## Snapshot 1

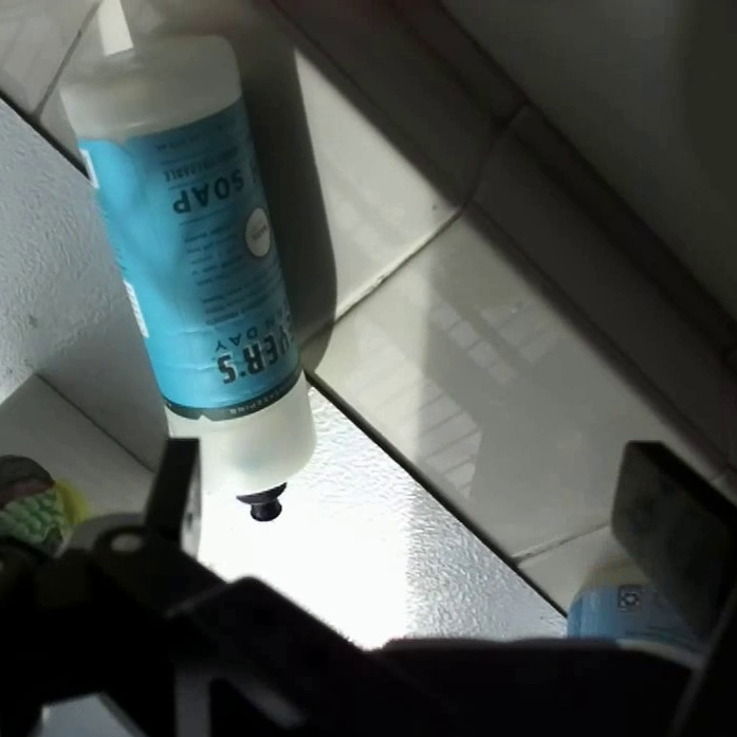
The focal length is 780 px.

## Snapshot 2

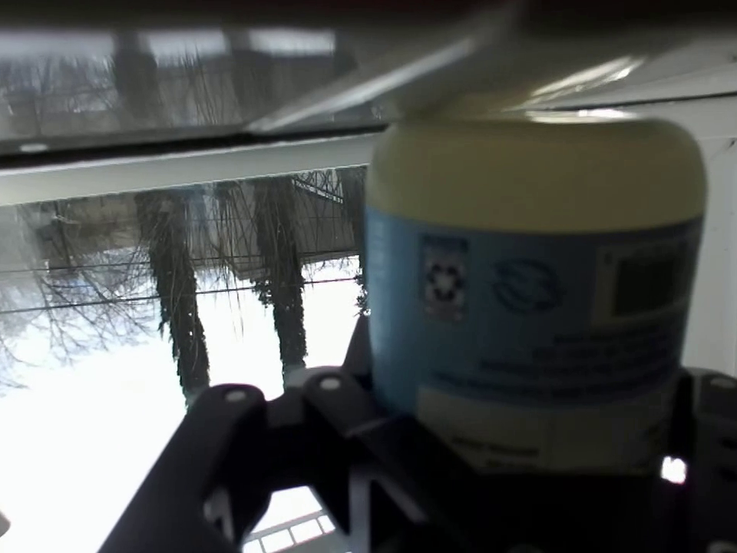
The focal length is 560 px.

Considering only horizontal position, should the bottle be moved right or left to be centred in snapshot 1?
right
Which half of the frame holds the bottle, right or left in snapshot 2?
right
